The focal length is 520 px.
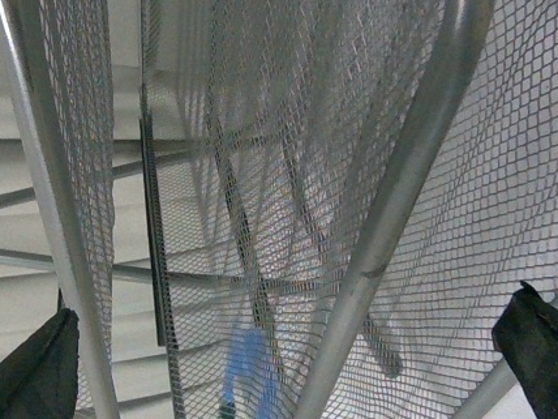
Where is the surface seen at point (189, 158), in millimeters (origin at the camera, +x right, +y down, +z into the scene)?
(-68, -38, 387)

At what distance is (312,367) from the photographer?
0.126 m

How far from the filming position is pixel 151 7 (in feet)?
1.317

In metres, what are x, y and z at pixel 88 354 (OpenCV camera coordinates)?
(-0.045, 0.034, 0.119)

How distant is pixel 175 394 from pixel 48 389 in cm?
18.4

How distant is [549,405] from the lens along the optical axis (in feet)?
0.311

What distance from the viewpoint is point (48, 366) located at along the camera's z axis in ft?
0.270

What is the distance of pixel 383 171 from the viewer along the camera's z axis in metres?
0.089

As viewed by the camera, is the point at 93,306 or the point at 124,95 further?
the point at 124,95

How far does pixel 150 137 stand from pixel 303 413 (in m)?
0.308

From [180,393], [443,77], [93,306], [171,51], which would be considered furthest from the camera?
[171,51]

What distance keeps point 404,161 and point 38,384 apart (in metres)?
0.068

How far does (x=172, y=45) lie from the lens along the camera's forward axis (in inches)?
16.84

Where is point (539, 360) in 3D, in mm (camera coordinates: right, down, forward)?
(46, 27, 97)

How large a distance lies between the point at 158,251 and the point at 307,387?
0.199 m

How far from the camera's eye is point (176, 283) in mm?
301

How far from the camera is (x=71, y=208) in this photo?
9.0cm

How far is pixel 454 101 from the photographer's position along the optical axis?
77mm

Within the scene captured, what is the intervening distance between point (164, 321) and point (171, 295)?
1.9 cm

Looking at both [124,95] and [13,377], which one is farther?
[124,95]

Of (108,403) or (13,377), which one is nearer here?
(13,377)

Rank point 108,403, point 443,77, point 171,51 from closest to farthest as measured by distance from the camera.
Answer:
1. point 443,77
2. point 108,403
3. point 171,51
